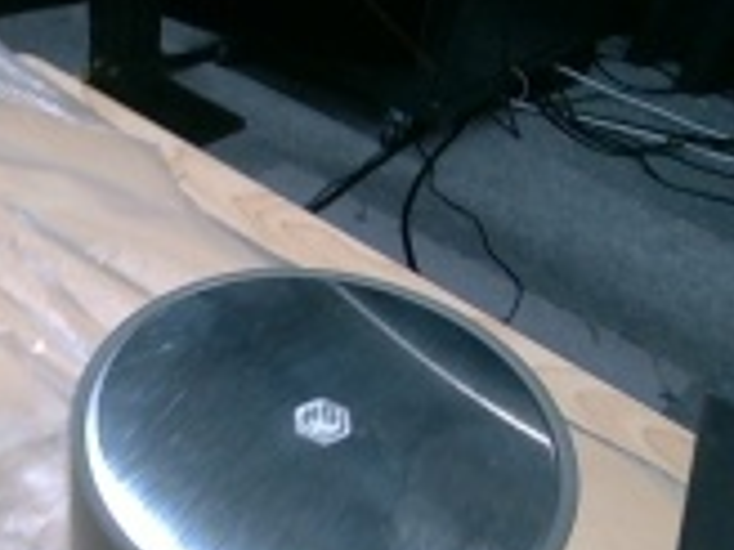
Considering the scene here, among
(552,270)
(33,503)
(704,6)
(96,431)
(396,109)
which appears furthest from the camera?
(704,6)

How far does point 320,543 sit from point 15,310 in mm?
229

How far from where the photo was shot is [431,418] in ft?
0.37

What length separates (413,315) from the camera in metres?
0.13

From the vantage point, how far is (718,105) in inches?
81.59

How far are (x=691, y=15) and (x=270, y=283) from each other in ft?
7.05

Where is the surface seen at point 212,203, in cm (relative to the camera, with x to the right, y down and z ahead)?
(-7.4, -3.4, 46.2)

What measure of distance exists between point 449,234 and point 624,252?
273 millimetres

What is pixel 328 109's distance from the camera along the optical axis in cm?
183.1

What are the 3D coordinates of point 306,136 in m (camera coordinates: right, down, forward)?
(-0.112, -0.242, 1.747)

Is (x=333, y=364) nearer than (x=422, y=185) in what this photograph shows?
Yes

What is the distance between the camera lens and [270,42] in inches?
67.86

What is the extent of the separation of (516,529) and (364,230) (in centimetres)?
145.7

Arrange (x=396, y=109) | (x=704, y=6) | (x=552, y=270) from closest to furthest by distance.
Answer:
1. (x=552, y=270)
2. (x=396, y=109)
3. (x=704, y=6)

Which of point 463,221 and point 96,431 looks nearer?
point 96,431

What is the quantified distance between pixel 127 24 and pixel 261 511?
5.059ft

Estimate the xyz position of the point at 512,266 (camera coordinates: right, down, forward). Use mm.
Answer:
(210, -10, 1535)

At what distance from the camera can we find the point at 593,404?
1.294 feet

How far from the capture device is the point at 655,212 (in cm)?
171.8

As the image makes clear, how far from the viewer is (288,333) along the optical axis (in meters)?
0.12

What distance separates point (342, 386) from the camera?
11.5 cm

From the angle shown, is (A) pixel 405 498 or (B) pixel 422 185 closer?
(A) pixel 405 498

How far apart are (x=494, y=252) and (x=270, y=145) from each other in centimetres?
43.5
